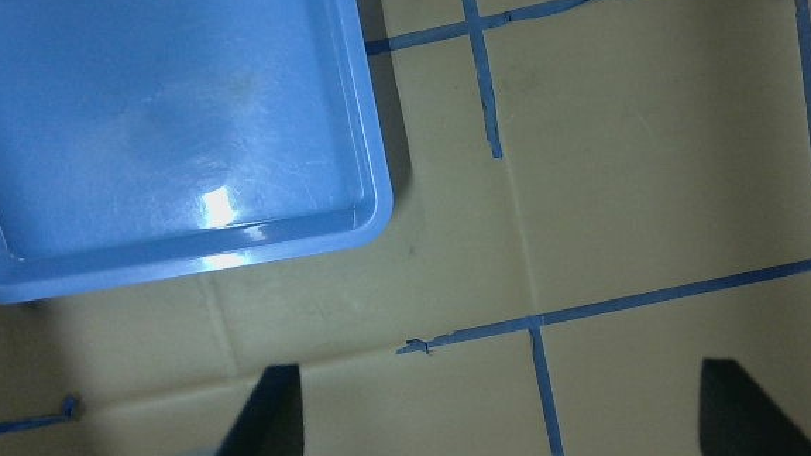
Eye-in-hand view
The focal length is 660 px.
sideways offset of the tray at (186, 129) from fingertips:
Left: 21 cm
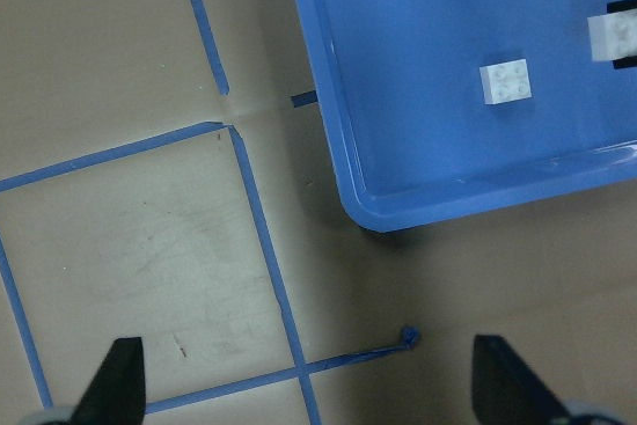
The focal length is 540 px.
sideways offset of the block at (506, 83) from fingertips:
Right: 18 cm
